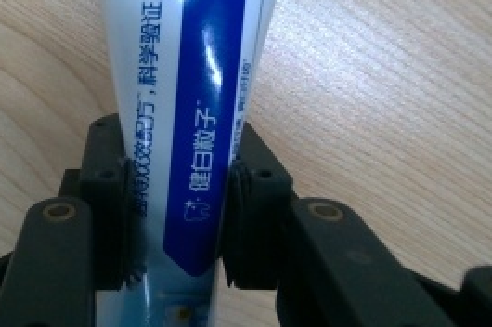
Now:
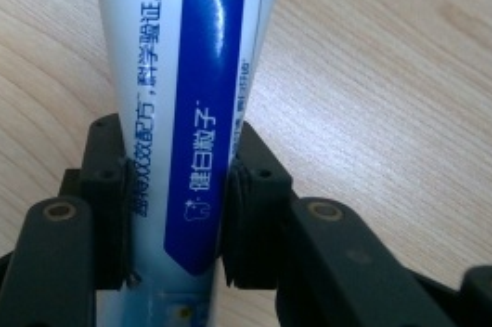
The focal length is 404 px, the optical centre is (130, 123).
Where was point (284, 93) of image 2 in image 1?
[290, 81]
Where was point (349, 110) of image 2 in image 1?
[368, 99]
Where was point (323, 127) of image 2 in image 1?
[336, 120]
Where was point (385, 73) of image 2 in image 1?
[416, 51]
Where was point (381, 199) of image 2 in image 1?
[397, 200]
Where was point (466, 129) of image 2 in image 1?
out of view
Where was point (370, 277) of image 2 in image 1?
on the gripper
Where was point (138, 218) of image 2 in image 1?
moved
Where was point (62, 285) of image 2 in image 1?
on the gripper
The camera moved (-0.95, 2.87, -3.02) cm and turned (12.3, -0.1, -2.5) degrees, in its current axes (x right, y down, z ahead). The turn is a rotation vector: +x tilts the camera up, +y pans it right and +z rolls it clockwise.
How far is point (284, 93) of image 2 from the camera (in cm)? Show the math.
Match in image 1: (290, 81)
Lens distortion: small
With the camera's turn undone = (290, 81) rotated by (-12.3, 0.1, 2.5) degrees = (291, 175)
Shift in y = 175 - 93 = 82 px
Pixels from centre = 175 - 123 = 52 px
Depth = (focal length × move down - pixels from centre × move ahead) / shift = (404 × 2.87 - 52 × (-3.02)) / 82 = (1159.48 - (-157.04)) / 82 = 1316.52 / 82 = 16.1 cm
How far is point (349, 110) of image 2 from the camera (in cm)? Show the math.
Match in image 1: (368, 99)
Lens distortion: small
With the camera's turn undone = (368, 99) rotated by (-12.3, 0.1, 2.5) degrees = (371, 197)
Shift in y = 197 - 110 = 87 px
Pixels from centre = 197 - 123 = 74 px
Depth = (focal length × move down - pixels from centre × move ahead) / shift = (404 × 2.87 - 74 × (-3.02)) / 87 = (1159.48 - (-223.48)) / 87 = 1382.96 / 87 = 15.9 cm
